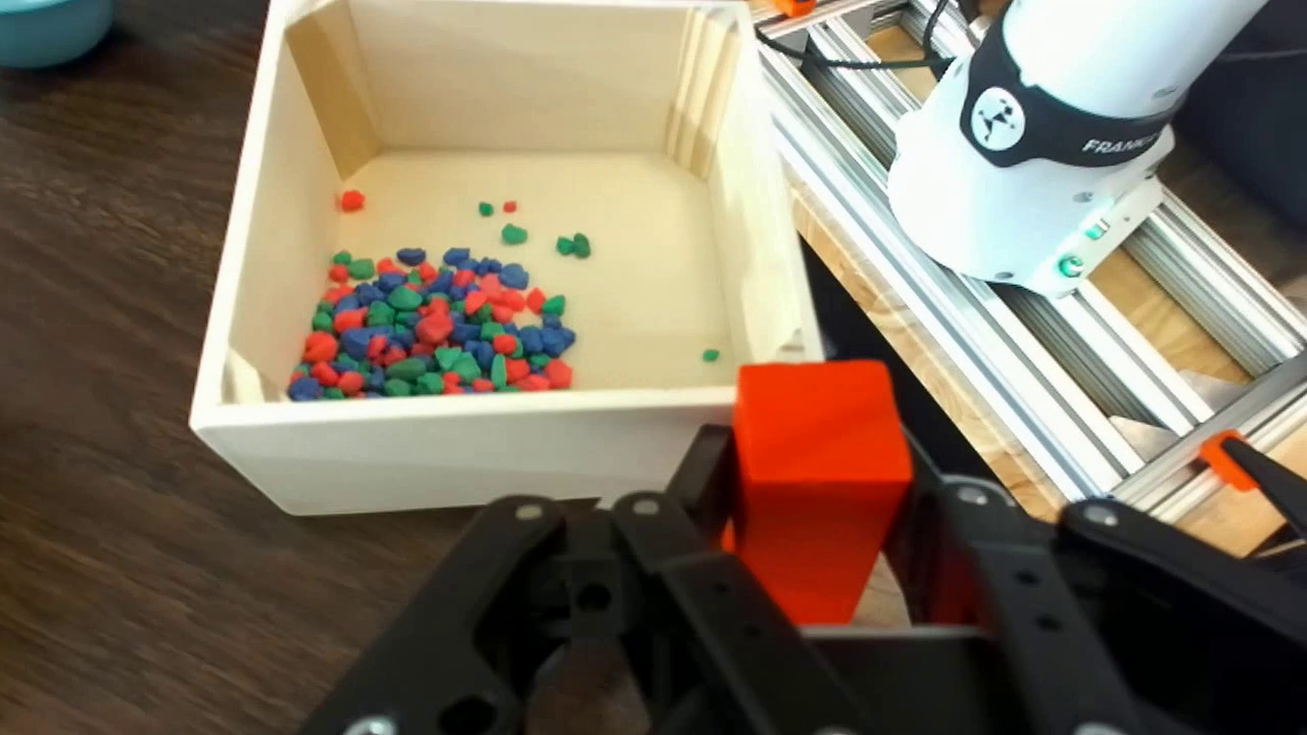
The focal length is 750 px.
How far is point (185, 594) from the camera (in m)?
0.192
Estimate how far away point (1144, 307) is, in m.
0.595
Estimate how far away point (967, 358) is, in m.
0.554
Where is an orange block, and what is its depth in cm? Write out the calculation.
Position in the image: (819, 435)
Edges: (740, 493), (905, 493)
Size in pixels = 905 − 740 = 165 px
True size ≈ 3.1 cm
Distance from the camera = focal length × true size ÷ size in pixels = 750 × 3.1 ÷ 165 = 14.1 cm
